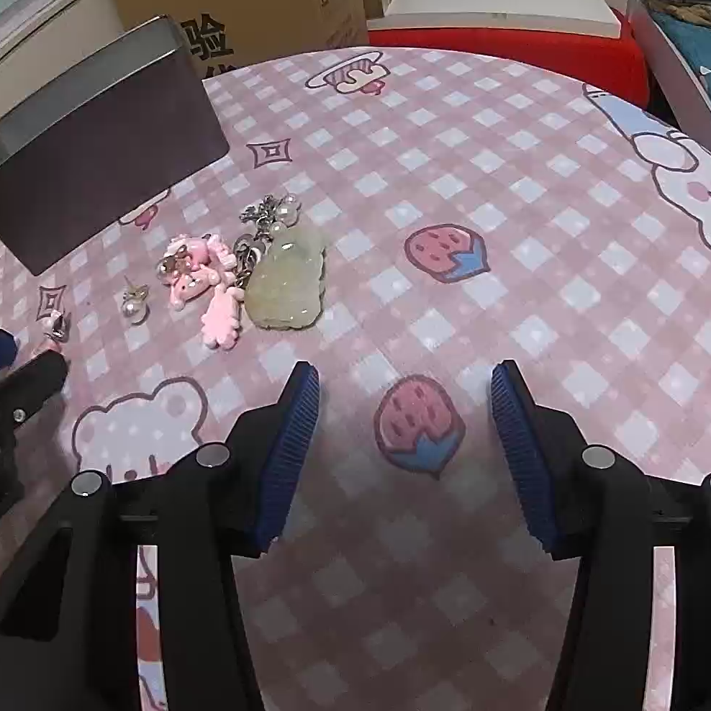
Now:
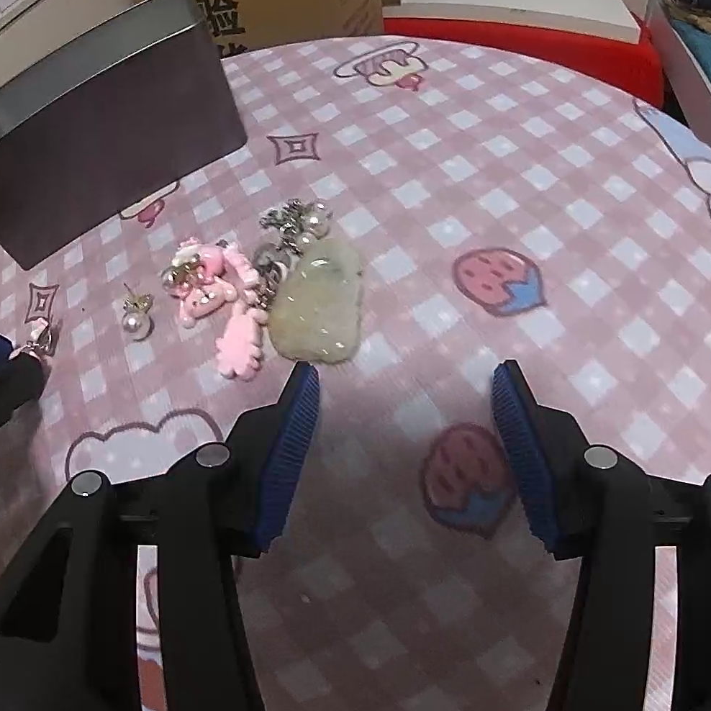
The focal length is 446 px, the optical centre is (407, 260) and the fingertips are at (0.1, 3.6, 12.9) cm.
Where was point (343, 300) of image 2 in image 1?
[308, 275]
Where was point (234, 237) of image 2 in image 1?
[217, 231]
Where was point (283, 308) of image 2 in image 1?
[256, 285]
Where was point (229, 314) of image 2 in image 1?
[212, 295]
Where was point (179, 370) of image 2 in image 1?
[171, 347]
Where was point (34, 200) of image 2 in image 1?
[40, 214]
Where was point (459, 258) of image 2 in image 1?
[411, 235]
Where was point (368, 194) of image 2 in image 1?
[333, 187]
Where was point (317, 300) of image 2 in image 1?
[286, 276]
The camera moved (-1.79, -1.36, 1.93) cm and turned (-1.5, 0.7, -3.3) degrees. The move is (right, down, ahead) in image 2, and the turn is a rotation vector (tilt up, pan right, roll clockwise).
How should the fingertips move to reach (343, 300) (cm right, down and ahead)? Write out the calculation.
Match in image 1: (308, 275)
Lens distortion: small
Without the rotation = (308, 275) rotated by (1.5, -0.7, 3.3) degrees = (302, 257)
Shift in y = 257 − 300 = -43 px
Pixels from centre = 257 − 260 = -3 px
Depth = (focal length × move down − pixels from centre × move ahead) / shift = (446 × (-1.36) − (-3) × 1.93) / (-43) = (-606.56 − (-5.79)) / (-43) = -600.77 / (-43) = 14.0 cm
Right of the camera = (x − centre x) × depth / focal length = (343 − 407) × 14.0 / 446 = -2.0 cm
Down from the camera = (y − centre y) × depth / focal length = (300 − 260) × 14.0 / 446 = 1.3 cm
Offset = (right, down, depth) − fingertips = (-2.0, 1.3, 14.0) − (0.1, 3.6, 12.9) = (-2.1, -2.3, 1.1) cm
Between the fingers? no
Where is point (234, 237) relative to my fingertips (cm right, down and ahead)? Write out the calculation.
Match in image 1: (217, 231)
Lens distortion: too large to triangulate
Depth by eye ≈ 16.6 cm
Right of the camera ≈ -6.8 cm
Down from the camera ≈ -0.9 cm
Offset = (right, down, depth) − fingertips = (-6.8, -0.9, 16.6) − (0.1, 3.6, 12.9) = (-6.9, -4.5, 3.7) cm
Between the fingers? no
